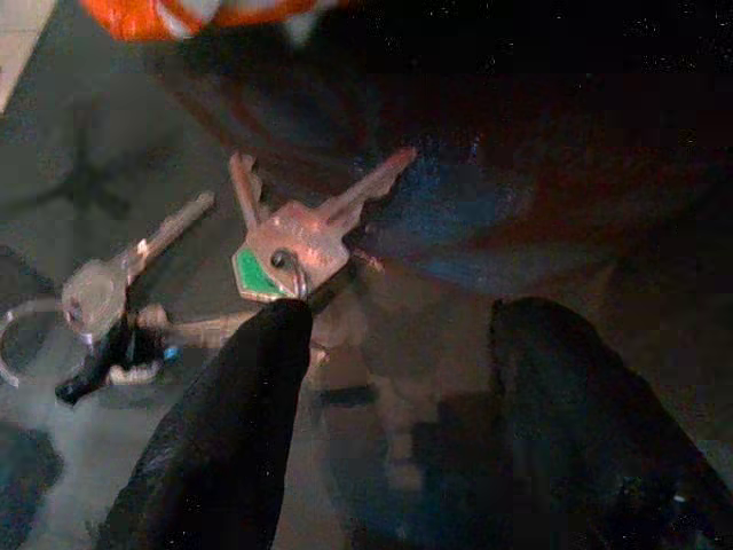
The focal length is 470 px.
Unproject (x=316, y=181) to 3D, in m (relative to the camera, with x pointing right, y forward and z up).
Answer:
(-0.015, 0.135, 0.028)

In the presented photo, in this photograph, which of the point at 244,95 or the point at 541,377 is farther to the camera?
the point at 244,95

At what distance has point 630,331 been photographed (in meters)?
0.099

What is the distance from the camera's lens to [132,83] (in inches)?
6.68

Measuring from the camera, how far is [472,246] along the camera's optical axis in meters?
0.119

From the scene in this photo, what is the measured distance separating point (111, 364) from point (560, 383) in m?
0.114

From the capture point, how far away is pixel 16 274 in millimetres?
155

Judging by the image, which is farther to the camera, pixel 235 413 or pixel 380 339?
pixel 380 339

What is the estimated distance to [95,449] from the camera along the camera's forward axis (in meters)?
0.126

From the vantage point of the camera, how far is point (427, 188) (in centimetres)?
12.8

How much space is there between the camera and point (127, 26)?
0.149 m

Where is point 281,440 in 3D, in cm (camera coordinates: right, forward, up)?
(-1.4, 7.5, -2.7)

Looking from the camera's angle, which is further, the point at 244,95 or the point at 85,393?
the point at 244,95

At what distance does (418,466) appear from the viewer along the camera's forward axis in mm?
105

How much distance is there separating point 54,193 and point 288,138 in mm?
90

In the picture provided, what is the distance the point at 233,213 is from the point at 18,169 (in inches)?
3.91

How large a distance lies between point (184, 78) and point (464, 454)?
0.154 metres
